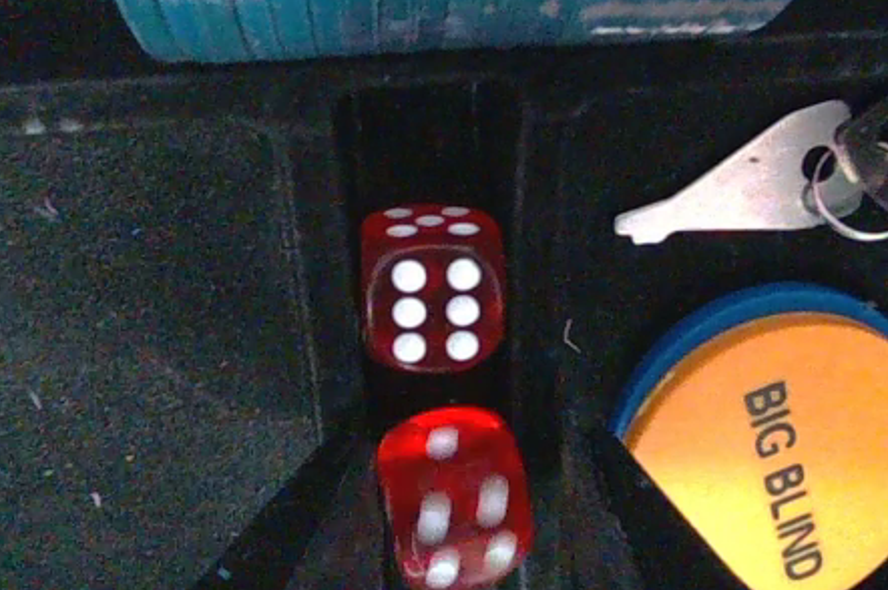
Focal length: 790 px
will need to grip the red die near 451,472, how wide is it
It measures about 0.7 in.

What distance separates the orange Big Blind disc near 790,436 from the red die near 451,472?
approx 2.0 in

